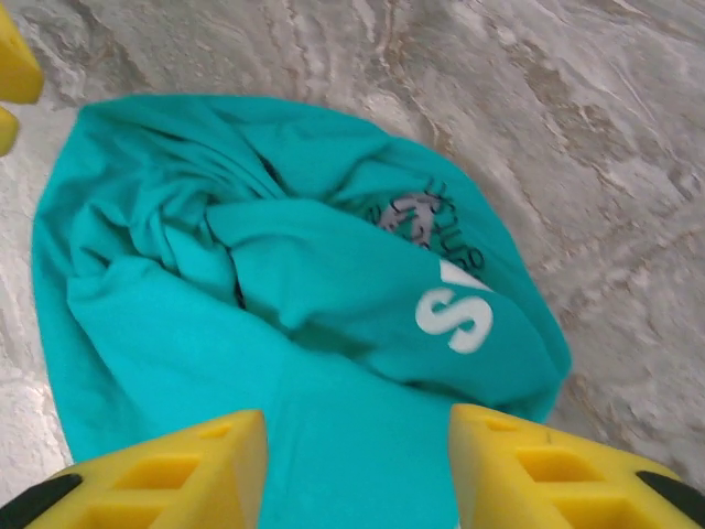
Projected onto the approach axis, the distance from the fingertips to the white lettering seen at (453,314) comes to 3.8 inches.
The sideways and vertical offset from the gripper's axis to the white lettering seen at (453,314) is 1.7 inches right and 1.2 inches down.
